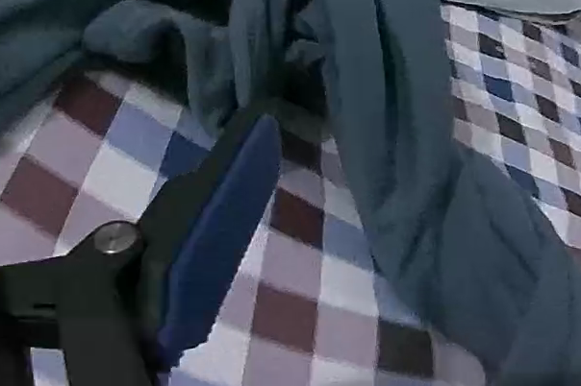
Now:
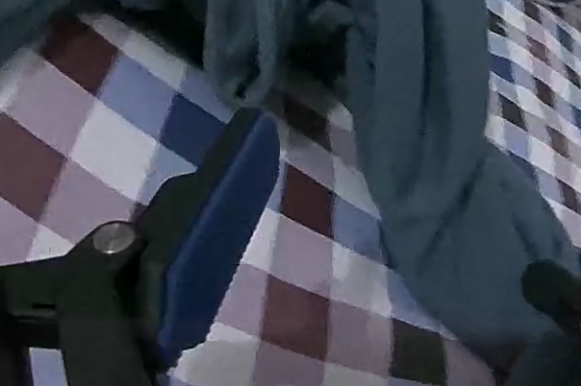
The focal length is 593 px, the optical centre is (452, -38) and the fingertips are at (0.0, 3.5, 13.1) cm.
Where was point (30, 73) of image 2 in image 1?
[46, 122]
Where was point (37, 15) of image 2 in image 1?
[49, 74]
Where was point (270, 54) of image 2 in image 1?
[246, 89]
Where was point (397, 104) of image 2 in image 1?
[364, 123]
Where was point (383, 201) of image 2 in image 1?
[364, 212]
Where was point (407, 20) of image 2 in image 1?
[365, 48]
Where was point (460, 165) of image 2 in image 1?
[428, 174]
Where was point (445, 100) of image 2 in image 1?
[410, 116]
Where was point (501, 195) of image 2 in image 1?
[479, 201]
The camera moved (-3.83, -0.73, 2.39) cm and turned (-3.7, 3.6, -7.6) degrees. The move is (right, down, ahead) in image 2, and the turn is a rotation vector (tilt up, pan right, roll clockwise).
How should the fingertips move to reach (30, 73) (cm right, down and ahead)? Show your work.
Same point in image 1: (46, 122)
Lens distortion: too large to triangulate
Estimated depth ≈ 14.8 cm
Right of the camera ≈ -13.2 cm
Down from the camera ≈ 3.5 cm
Offset = (right, down, depth) − fingertips = (-13.2, 3.5, 14.8) − (0.0, 3.5, 13.1) = (-13.2, 0.0, 1.7) cm
Between the fingers? no
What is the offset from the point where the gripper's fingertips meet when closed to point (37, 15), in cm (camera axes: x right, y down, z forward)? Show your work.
Same point in image 1: (49, 74)
Lens distortion: too large to triangulate
Estimated depth ≈ 15.3 cm
Right of the camera ≈ -13.1 cm
Down from the camera ≈ 1.7 cm
Offset = (right, down, depth) − fingertips = (-13.1, 1.7, 15.3) − (0.0, 3.5, 13.1) = (-13.1, -1.8, 2.2) cm
Between the fingers? no
